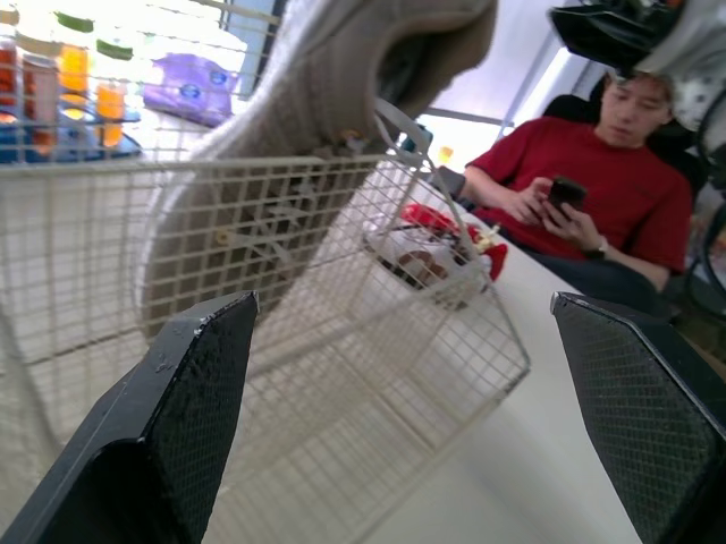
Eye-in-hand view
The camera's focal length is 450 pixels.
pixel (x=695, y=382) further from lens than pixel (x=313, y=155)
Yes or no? No
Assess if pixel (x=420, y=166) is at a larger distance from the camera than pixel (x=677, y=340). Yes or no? Yes
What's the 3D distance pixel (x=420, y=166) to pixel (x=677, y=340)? 0.192 metres
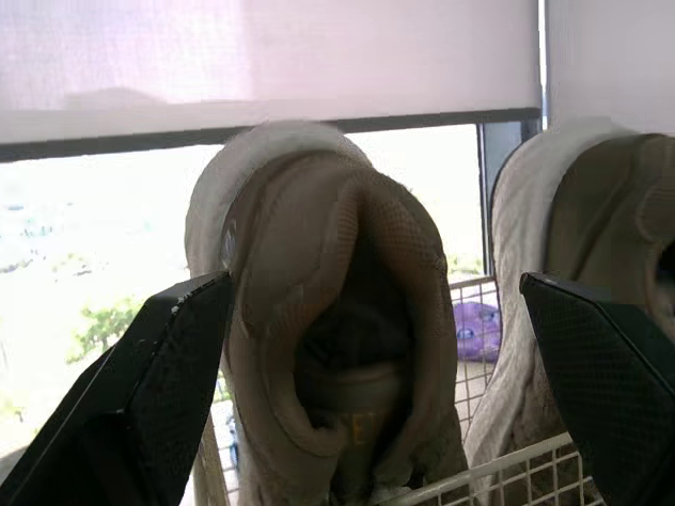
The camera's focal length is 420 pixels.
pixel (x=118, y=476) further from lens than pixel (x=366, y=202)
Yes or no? No
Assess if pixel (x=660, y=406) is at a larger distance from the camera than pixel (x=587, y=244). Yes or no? No
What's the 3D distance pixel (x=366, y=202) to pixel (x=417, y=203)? 0.018 metres
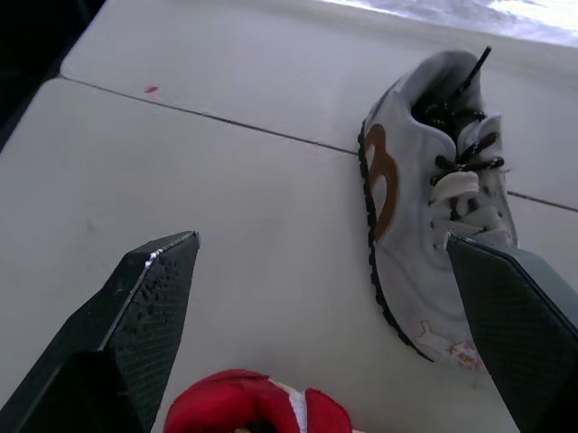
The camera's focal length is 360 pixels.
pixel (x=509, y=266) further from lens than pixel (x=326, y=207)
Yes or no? No
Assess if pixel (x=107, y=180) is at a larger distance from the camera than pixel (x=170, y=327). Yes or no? Yes
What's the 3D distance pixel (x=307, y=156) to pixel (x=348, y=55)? 0.089 metres
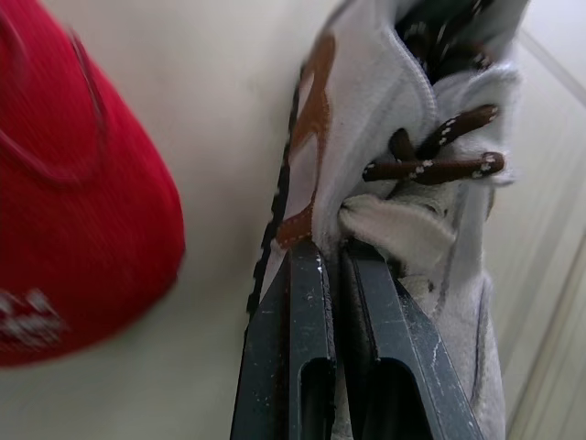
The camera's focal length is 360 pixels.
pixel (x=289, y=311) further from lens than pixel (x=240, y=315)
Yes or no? No
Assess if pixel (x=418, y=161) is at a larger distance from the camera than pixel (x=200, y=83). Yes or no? No
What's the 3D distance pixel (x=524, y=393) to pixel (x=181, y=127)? 0.167 metres
